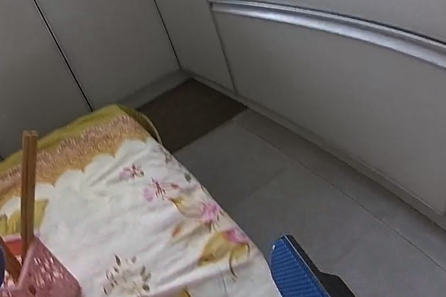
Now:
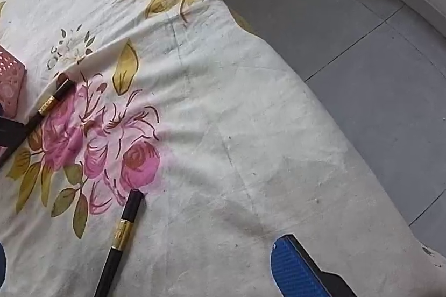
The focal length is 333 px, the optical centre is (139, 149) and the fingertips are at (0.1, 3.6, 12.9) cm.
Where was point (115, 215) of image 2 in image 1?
out of view
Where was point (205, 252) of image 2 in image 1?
out of view
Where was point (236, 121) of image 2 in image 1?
out of view
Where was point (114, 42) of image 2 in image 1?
[172, 286]
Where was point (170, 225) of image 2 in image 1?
out of view
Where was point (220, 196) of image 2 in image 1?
out of view
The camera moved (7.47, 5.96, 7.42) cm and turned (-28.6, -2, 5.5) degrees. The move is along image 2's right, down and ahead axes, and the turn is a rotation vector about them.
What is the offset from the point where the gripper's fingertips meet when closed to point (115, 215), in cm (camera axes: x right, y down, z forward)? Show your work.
In image 1: out of view, so can't triangulate
Estimated depth ~ 22.3 cm
Right of the camera = (x - centre x) * depth / focal length = (115 - 139) * 22.3 / 333 = -1.6 cm
Down from the camera = (y - centre y) * depth / focal length = (215 - 149) * 22.3 / 333 = 4.4 cm
Offset = (right, down, depth) - fingertips = (-1.6, 4.4, 22.3) - (0.1, 3.6, 12.9) = (-1.7, 0.8, 9.4) cm
Would the fingertips close on that exact spot? no
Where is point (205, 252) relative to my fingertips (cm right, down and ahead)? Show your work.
In image 1: out of view, so can't triangulate
Estimated depth ~ 18.2 cm
Right of the camera ~ 3.8 cm
Down from the camera ~ 5.9 cm
Offset = (right, down, depth) - fingertips = (3.8, 5.9, 18.2) - (0.1, 3.6, 12.9) = (3.7, 2.3, 5.3) cm
Would the fingertips close on that exact spot? no
